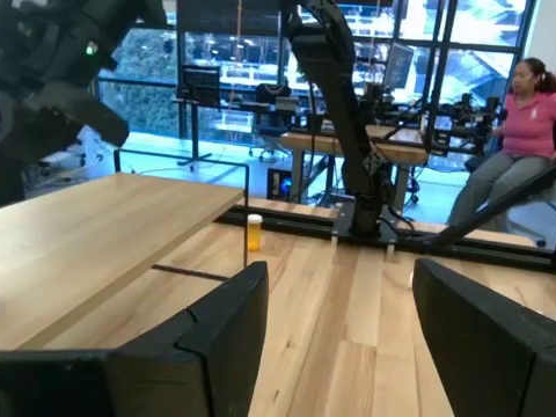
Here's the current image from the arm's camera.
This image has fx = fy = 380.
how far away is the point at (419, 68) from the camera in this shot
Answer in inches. The point at (419, 68) sits about 142.5 inches away.
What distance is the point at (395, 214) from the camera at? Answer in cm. About 76.8 centimetres from the camera.
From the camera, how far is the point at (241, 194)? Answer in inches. 20.3 inches.
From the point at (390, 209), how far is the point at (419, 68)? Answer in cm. Roughly 339.4 centimetres in a straight line.
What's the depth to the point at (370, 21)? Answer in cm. Looks like 365.9 centimetres.
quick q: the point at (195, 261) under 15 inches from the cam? No.
